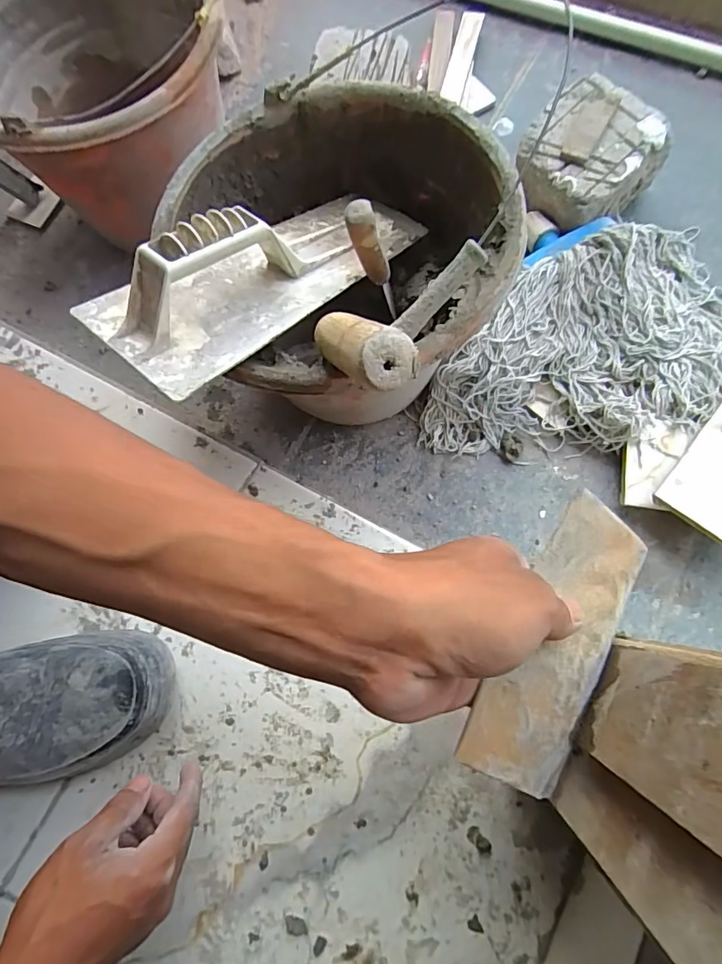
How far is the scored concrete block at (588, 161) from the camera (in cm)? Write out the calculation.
Endpoints: (637, 96), (560, 231)
Physical size ~ 17.6 cm
Size in the image = sqrt((637 - 560)**2 + (231 - 96)**2) = 155 px
Focal length ~ 480 px
Depth = focal length * physical size / size in the image = 480 * 17.6 / 155 = 54.5 cm
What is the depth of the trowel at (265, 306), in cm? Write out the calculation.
Endpoints: (145, 378), (394, 209)
Physical size ~ 22.6 cm
Size in the image = sqrt((394 - 145)**2 + (378 - 209)**2) = 301 px
Depth = focal length * physical size / size in the image = 480 * 22.6 / 301 = 36.0 cm
